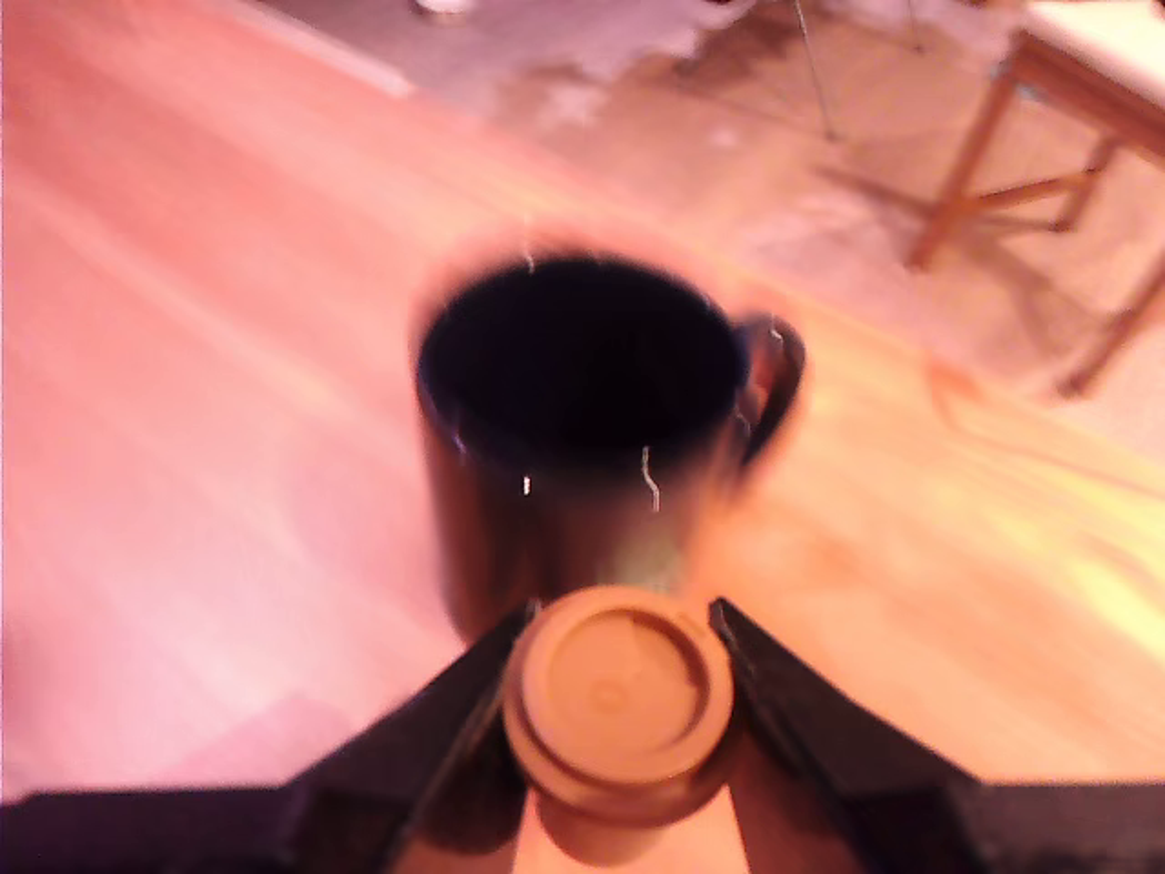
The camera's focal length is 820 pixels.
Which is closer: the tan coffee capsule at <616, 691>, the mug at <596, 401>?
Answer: the tan coffee capsule
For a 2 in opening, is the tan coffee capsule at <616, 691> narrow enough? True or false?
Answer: true
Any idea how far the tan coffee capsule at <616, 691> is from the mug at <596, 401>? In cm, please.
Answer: 14.9 cm
